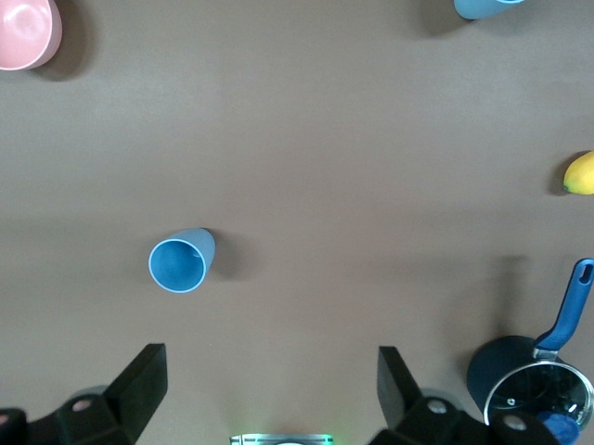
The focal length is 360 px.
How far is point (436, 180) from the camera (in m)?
0.556
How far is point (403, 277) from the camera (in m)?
0.596
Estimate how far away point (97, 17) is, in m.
0.506
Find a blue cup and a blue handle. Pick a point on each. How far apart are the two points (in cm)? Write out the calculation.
Blue cup: at (180, 261), depth ≈ 55.3 cm
Blue handle: at (551, 340), depth ≈ 53.0 cm
Offset across the image ≈ 57.1 cm
Depth offset = 55.3 − 53.0 = 2.3 cm
Distance = √(offset across the image² + depth offset²) = √(57.1² + 2.3²) = 57.1 cm
